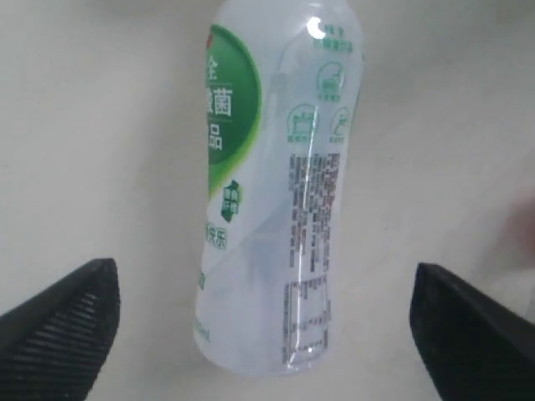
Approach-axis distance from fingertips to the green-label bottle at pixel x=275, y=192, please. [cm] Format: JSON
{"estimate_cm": 3.6}

